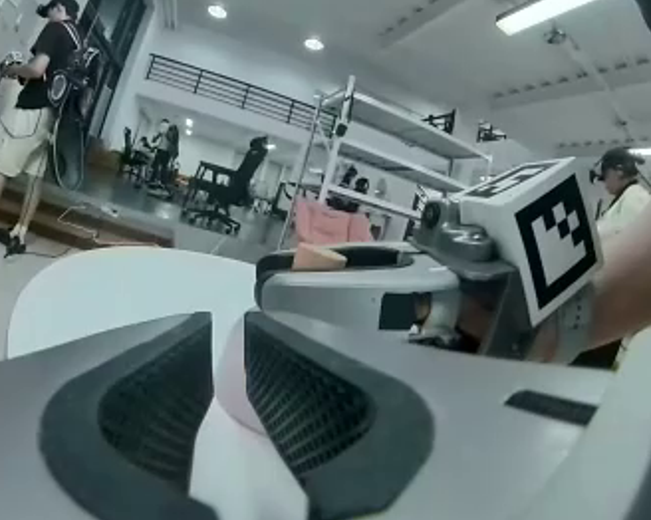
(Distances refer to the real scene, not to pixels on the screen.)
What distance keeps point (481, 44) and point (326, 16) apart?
1.688 meters

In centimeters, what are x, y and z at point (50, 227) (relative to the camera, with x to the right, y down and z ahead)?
(-192.7, -10.8, 156.9)

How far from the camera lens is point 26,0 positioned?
0.910 meters

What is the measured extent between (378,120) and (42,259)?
10.180ft

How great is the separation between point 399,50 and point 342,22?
78.6cm

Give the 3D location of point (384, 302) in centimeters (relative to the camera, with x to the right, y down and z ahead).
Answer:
(2.8, 2.0, 15.2)

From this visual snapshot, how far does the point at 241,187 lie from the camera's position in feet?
10.072

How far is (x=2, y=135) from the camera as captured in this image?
3.144 feet

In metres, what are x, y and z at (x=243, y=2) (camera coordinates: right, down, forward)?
(-0.704, -2.667, 2.299)

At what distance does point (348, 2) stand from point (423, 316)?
3315 millimetres

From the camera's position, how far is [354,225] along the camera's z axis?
249.8 cm

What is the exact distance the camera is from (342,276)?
156 mm

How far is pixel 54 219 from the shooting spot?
5.432 feet

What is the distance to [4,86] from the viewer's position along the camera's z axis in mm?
1148

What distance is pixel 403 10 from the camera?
2.343 m

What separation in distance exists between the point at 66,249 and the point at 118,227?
0.520m

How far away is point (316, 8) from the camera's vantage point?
2.481m
